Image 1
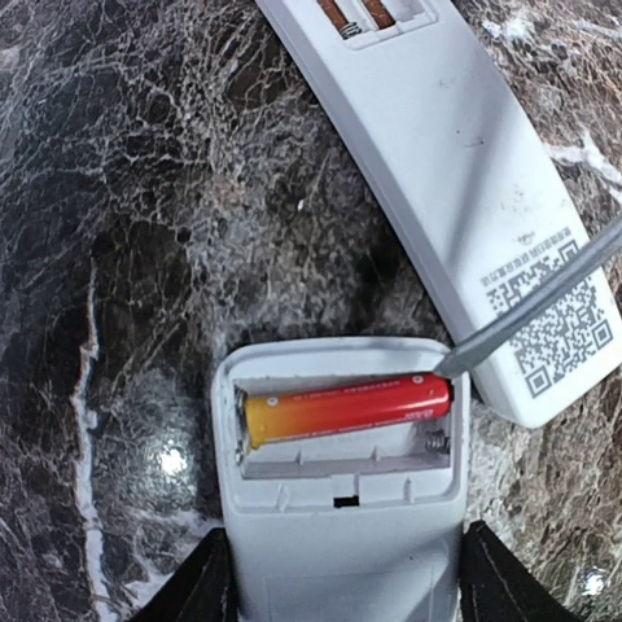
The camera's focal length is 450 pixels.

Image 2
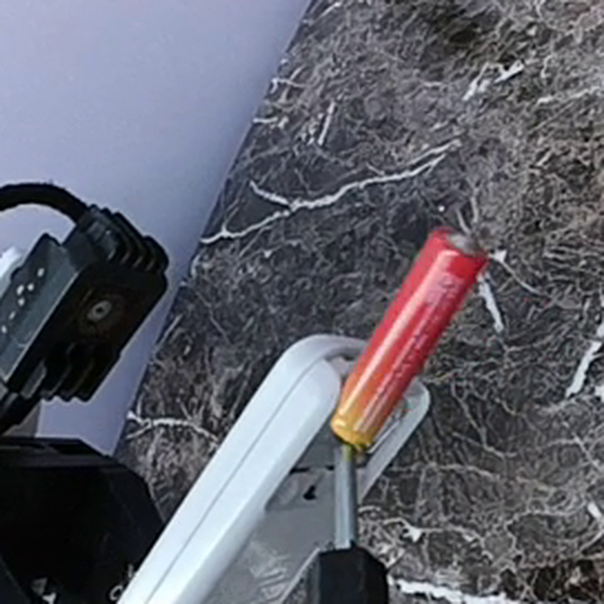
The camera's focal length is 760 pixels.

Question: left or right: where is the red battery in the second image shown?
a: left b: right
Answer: b

